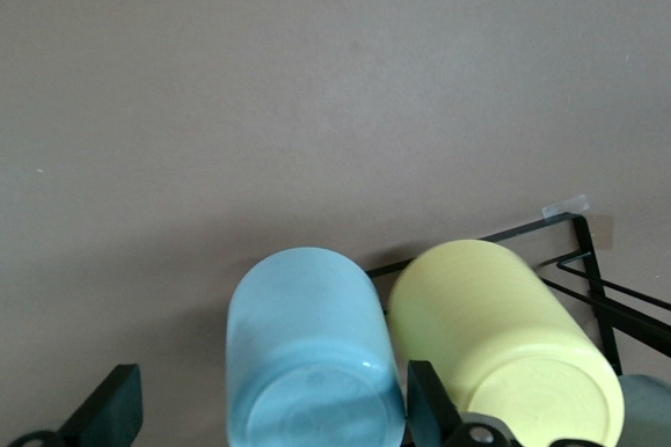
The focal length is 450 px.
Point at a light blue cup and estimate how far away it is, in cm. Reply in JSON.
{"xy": [315, 407], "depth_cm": 14.5}
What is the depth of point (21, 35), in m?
0.284
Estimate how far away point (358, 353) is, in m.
0.146
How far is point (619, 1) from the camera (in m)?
0.287
